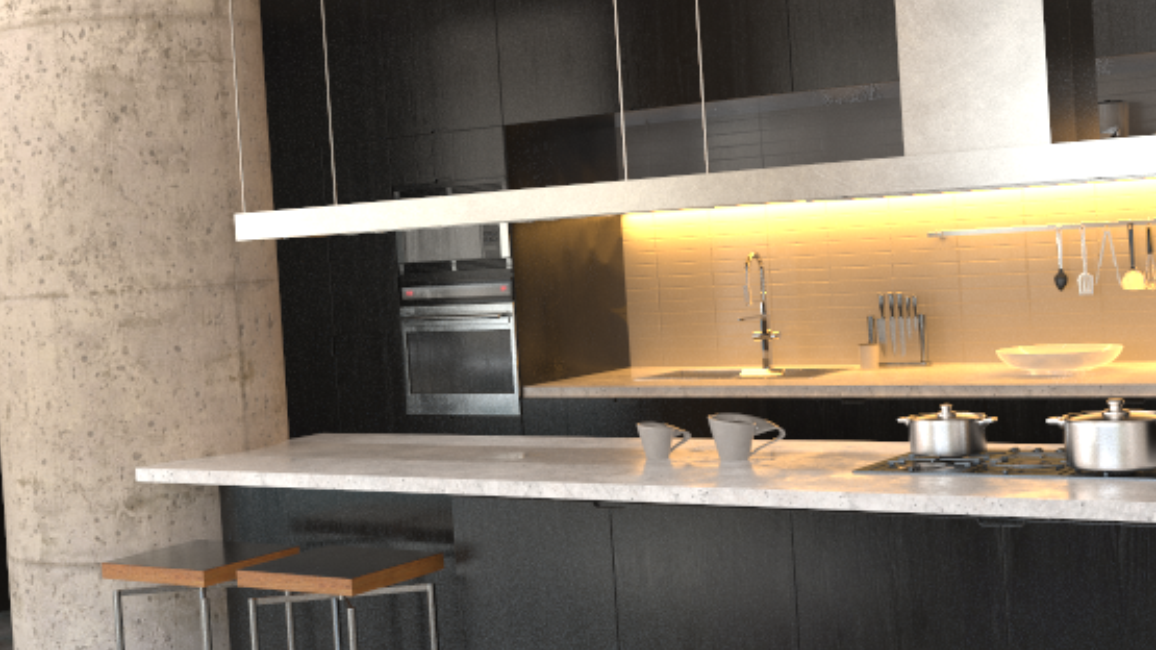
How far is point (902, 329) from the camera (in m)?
8.33
